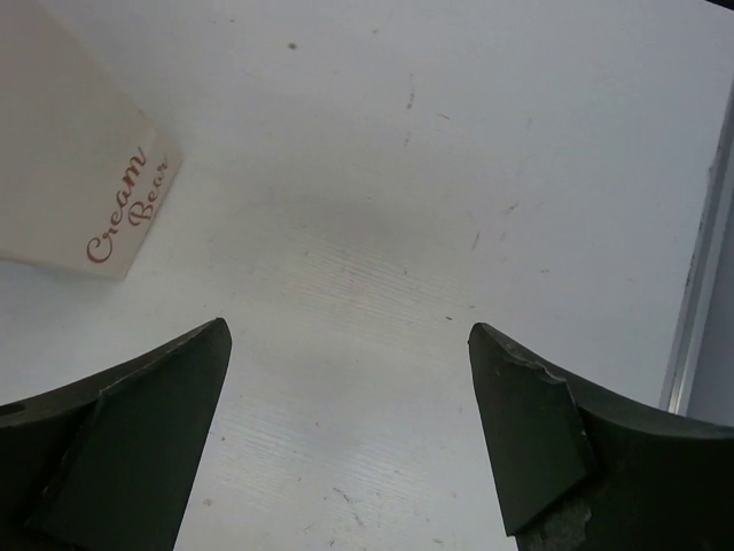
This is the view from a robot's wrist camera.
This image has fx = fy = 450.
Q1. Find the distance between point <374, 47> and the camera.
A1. About 38.8 centimetres.

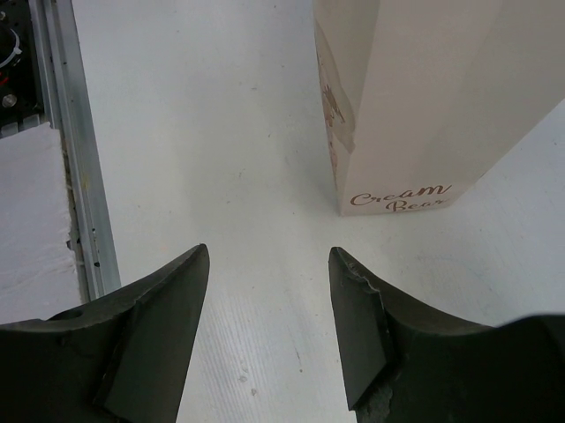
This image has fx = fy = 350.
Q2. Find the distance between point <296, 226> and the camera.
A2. About 35.9 centimetres.

